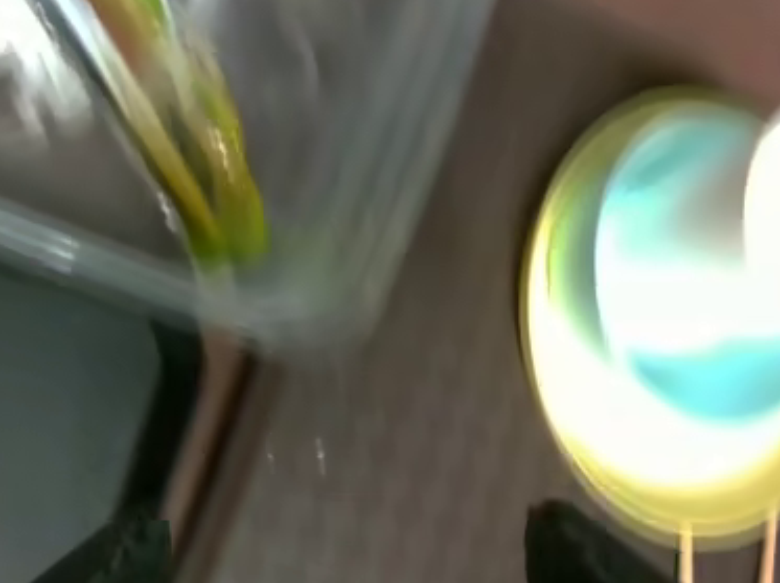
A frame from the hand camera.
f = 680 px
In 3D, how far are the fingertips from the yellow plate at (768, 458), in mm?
299 mm
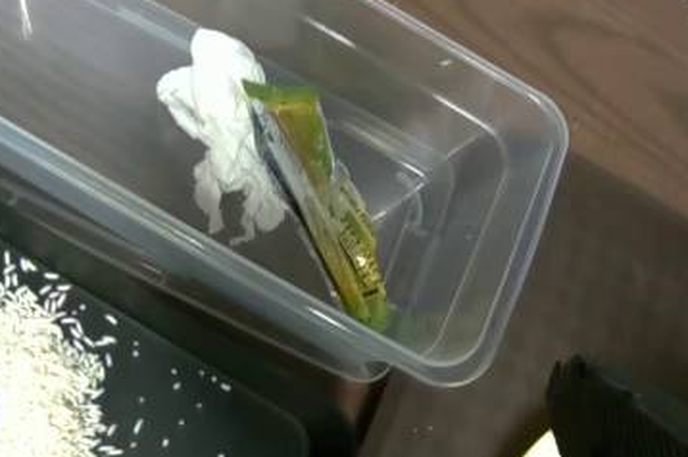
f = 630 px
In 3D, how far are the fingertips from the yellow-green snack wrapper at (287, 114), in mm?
225 mm
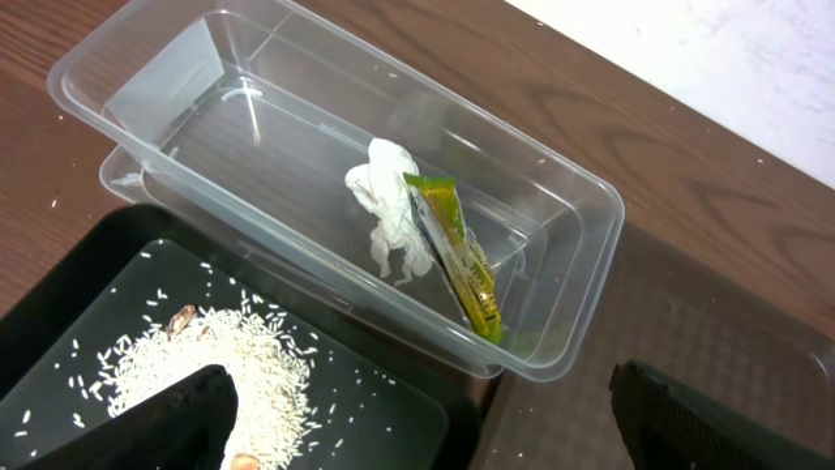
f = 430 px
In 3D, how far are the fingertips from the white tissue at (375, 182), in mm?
231 mm
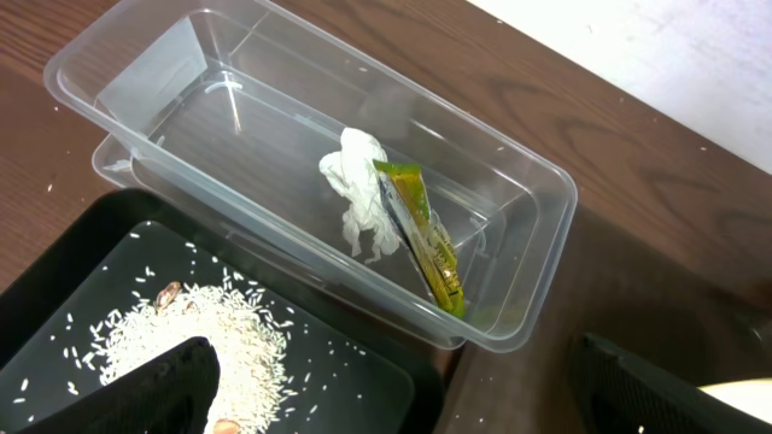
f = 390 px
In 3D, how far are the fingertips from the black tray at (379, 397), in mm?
220 mm
